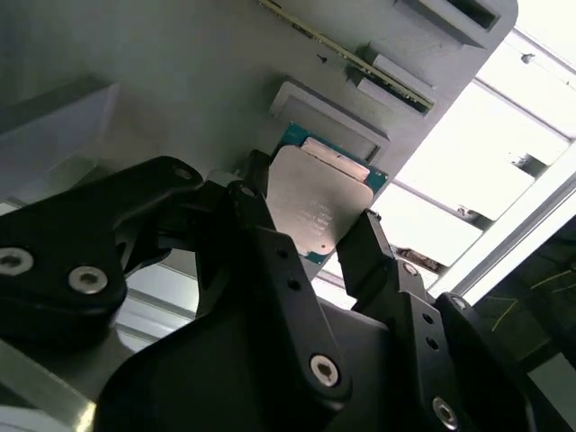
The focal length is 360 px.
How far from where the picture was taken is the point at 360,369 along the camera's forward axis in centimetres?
7.6

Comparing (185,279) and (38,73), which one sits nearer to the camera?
(38,73)

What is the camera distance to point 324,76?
0.536 feet

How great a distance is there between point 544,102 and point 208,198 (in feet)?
0.561

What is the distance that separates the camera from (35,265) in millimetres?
60

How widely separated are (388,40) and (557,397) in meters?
1.763

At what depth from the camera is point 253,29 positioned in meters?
0.154

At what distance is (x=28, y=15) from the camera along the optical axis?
154 millimetres

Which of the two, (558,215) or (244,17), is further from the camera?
(558,215)

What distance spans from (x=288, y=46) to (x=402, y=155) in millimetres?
77

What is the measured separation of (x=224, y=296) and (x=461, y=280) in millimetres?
192

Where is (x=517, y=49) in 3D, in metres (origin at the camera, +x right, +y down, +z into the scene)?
(0.106, -0.075, 0.162)

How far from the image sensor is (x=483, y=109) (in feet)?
0.577

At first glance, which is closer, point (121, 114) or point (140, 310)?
point (121, 114)

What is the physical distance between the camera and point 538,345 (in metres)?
1.438

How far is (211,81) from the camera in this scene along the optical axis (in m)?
0.166

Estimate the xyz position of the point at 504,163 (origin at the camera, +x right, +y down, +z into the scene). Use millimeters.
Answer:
(117, -27, 189)

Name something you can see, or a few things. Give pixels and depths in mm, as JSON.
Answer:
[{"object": "cpu", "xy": [319, 202], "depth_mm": 148}]
